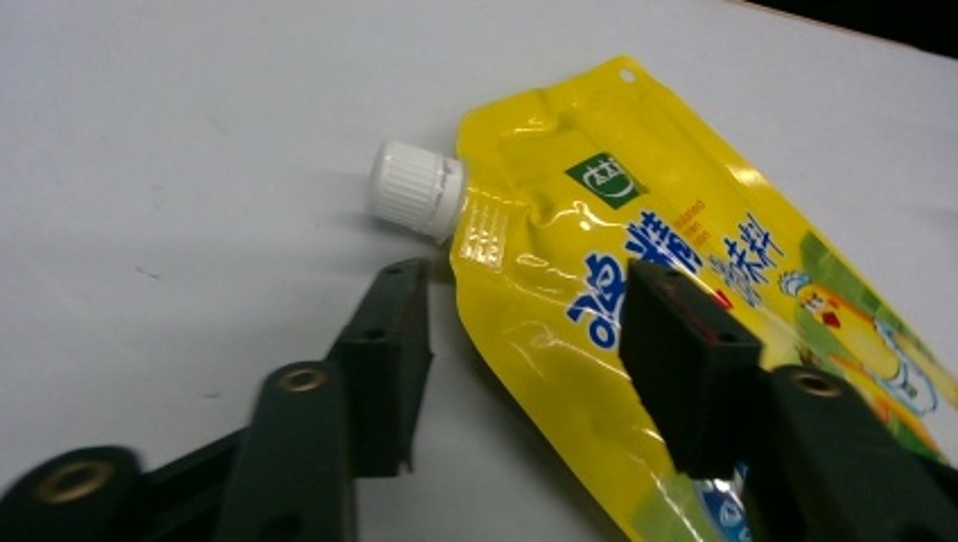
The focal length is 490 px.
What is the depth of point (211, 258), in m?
0.11
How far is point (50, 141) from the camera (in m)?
0.12
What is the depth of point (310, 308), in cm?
11.6
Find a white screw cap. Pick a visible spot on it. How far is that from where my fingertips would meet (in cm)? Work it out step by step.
Where the fingertips would meet: pixel (521, 303), depth ≈ 11.4 cm
White screw cap: pixel (416, 188), depth ≈ 10.8 cm
Ahead = object depth - fingertip depth = 10.8 - 11.4 = -0.6 cm
Right of the fingertips ≈ -2.3 cm
Down from the fingertips ≈ -2.6 cm
Total distance = √(ahead² + right² + down²) = √((-0.6)² + (-2.3)² + (-2.6)²) = 3.5 cm
